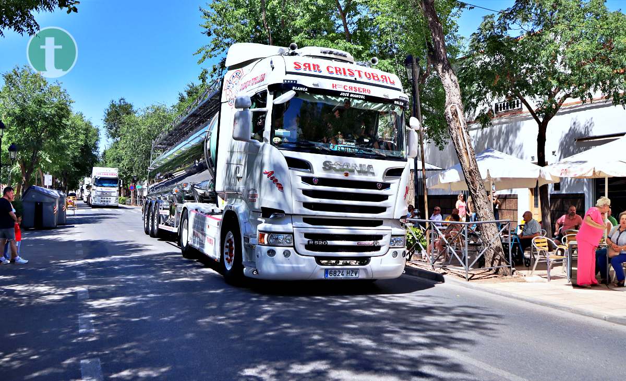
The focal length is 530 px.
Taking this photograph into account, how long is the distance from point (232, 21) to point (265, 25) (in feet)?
4.82

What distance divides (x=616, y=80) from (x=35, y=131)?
29.8 meters

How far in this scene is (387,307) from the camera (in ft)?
23.8

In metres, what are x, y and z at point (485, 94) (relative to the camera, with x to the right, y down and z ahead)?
(5.76, -3.22, 17.81)

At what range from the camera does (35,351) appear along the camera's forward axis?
5.12 m

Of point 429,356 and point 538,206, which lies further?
point 538,206

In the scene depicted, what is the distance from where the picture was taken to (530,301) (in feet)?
26.5

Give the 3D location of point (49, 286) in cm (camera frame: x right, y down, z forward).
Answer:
(-435, 159, 880)

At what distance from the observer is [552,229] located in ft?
62.8

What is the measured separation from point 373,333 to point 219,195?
4819 millimetres

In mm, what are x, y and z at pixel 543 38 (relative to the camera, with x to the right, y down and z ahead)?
(6863, -4532, 15875)

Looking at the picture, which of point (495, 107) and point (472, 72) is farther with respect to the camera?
point (495, 107)

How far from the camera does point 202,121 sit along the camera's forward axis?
1202cm

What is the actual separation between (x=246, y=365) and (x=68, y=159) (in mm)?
42430

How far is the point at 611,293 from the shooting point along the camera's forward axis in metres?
8.48

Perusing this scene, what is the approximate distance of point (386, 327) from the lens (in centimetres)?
605

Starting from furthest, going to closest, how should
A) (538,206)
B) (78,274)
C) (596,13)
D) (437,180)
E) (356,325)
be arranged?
1. (538,206)
2. (596,13)
3. (437,180)
4. (78,274)
5. (356,325)

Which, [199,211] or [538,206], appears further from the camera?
[538,206]

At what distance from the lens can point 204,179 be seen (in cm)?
1116

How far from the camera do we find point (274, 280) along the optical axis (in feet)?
30.0

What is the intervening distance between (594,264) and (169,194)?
1075 centimetres

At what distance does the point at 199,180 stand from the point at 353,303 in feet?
18.2

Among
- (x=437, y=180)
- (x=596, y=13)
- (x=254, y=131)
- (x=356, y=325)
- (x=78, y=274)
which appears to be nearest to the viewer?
(x=356, y=325)
